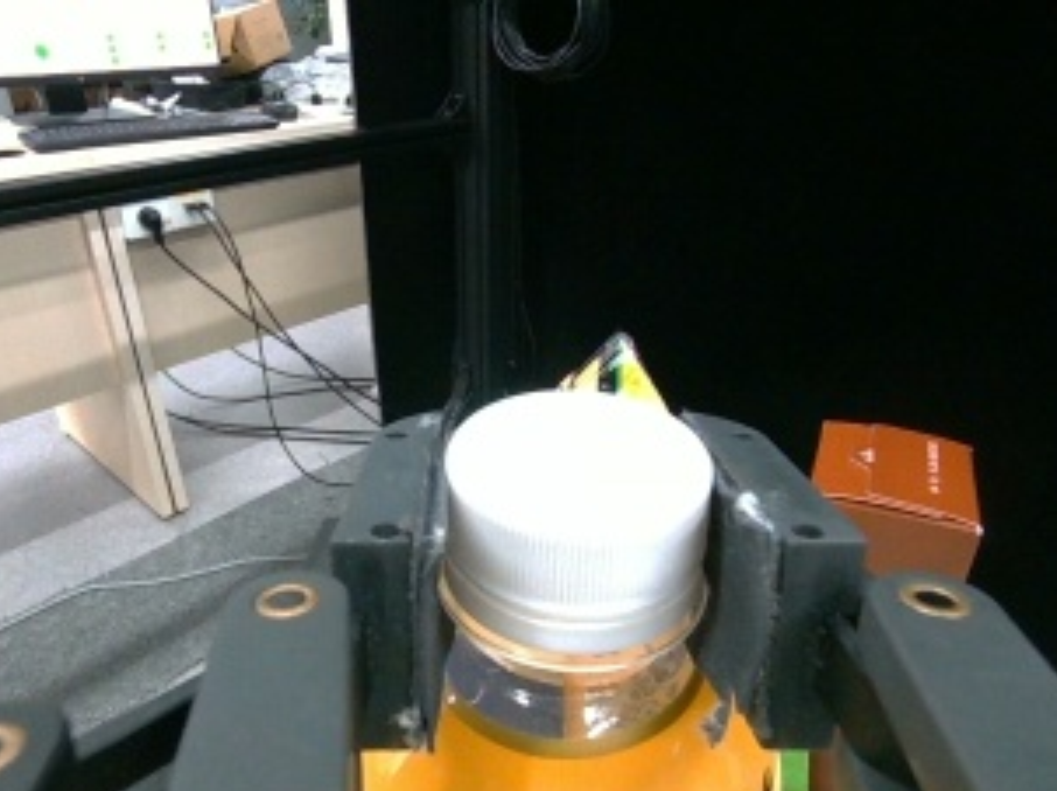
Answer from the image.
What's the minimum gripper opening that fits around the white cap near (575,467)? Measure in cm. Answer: roughly 2.8 centimeters
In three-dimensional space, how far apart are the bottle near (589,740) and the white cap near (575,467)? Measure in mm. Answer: roughly 30 millimeters
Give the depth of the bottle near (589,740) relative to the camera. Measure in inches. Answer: roughly 3.3 inches
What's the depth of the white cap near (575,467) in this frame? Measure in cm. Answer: roughly 8.5 centimeters
